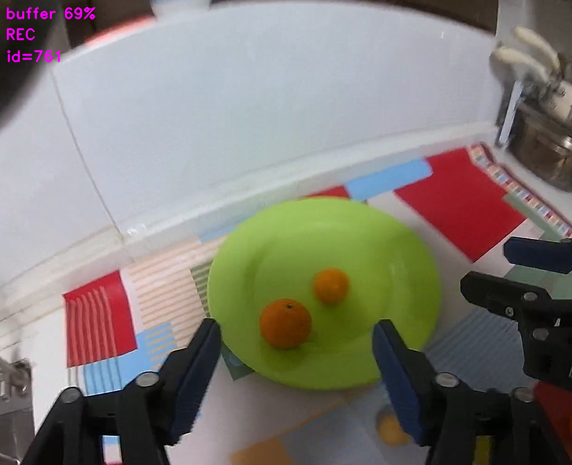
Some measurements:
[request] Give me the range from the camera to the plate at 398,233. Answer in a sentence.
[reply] From the look of it, the plate at 398,233 is 28.9 centimetres from the camera.
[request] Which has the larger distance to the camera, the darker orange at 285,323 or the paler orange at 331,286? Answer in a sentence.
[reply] Of the darker orange at 285,323 and the paler orange at 331,286, the one farther from the camera is the paler orange.
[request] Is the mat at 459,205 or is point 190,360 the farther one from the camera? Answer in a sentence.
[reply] From the camera's viewpoint, the farther of the mat at 459,205 and point 190,360 is the mat at 459,205.
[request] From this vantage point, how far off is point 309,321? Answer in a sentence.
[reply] The distance between the camera and point 309,321 comes out to 21.2 centimetres.
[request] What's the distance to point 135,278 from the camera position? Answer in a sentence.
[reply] The photo places point 135,278 at a depth of 27.6 centimetres.
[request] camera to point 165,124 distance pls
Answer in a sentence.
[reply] The distance between the lens and point 165,124 is 23.6 centimetres.
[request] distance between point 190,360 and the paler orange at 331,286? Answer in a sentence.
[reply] A string stretched from point 190,360 to the paler orange at 331,286 would measure 16.9 centimetres.
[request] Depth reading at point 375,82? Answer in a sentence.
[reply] Point 375,82 sits 30.6 centimetres from the camera.
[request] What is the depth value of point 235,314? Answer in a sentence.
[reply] The camera sees point 235,314 at a depth of 23.4 centimetres.
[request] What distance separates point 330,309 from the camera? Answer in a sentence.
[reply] From where the picture was taken, point 330,309 is about 24.4 centimetres away.
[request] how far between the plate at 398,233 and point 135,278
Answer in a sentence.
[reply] The real-world distance between the plate at 398,233 and point 135,278 is approximately 28.7 centimetres.
